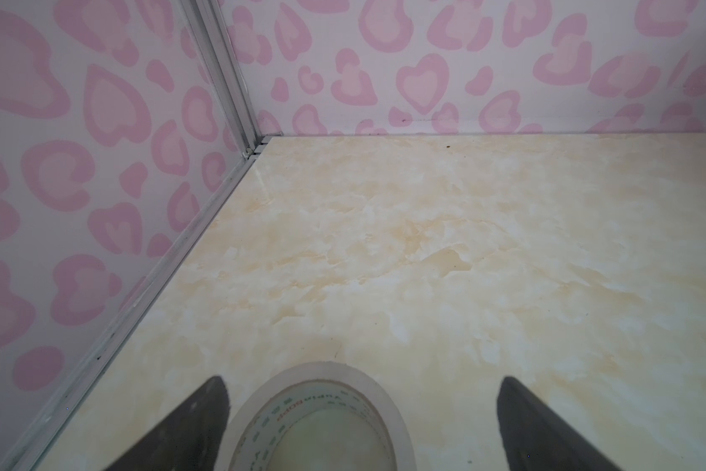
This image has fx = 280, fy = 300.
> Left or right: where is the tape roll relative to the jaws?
Looks like left.
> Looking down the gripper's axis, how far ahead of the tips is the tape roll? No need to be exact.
5 centimeters along the approach axis.
